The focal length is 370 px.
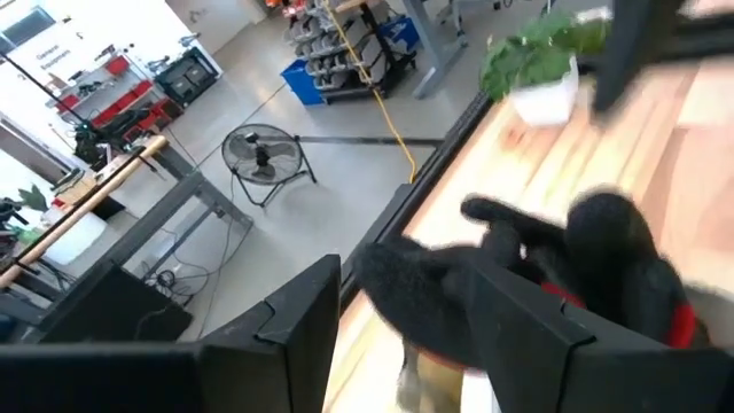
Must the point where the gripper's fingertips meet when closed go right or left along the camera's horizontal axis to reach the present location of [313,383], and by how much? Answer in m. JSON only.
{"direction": "left", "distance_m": 0.022}

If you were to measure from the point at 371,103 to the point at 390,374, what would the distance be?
2784mm

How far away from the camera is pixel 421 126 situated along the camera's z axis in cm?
234.1

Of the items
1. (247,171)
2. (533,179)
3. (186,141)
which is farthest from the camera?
(186,141)

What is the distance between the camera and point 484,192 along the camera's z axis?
475mm

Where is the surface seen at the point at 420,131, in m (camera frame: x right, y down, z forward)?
(0.313, -0.491, 2.317)

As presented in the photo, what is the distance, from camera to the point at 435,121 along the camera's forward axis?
2306mm

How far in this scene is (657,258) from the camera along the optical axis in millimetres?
134

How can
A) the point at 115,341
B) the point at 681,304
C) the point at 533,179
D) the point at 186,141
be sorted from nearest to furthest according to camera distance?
the point at 681,304 < the point at 533,179 < the point at 115,341 < the point at 186,141

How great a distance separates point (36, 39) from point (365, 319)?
6257 millimetres

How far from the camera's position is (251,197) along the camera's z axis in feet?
9.093

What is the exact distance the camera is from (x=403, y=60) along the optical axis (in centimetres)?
302.8

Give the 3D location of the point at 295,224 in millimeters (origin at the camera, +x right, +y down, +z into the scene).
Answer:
(-471, 89, 2340)

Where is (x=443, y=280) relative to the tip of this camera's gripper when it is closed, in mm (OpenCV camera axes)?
(21, 11, 49)

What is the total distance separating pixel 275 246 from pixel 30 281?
1.459 metres

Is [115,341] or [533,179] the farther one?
[115,341]

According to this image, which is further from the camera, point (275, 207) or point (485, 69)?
point (275, 207)

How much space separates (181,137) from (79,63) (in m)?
1.568

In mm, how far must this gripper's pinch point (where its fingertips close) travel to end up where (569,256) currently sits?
77

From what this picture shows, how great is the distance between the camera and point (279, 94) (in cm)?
441.6

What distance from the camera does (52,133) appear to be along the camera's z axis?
450.6cm

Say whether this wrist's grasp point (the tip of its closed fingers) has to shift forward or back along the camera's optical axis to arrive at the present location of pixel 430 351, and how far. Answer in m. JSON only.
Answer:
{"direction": "forward", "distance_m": 0.054}

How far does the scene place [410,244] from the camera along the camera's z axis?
0.177 meters

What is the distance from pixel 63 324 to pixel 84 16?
193.28 inches

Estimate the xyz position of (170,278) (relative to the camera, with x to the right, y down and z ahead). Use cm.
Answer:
(-133.6, 45.5, 246.7)

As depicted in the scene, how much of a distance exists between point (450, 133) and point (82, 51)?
614.0cm
